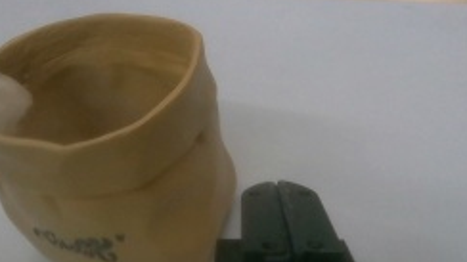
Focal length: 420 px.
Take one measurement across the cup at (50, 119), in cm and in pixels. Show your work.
Physical size ≈ 7.8 cm
Edge pixels: (33, 243), (65, 21)
Apparent size = sqrt((65 - 33)^2 + (243 - 21)^2) = 224 px
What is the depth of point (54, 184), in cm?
11.2
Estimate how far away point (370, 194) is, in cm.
17.4
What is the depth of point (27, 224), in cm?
13.7
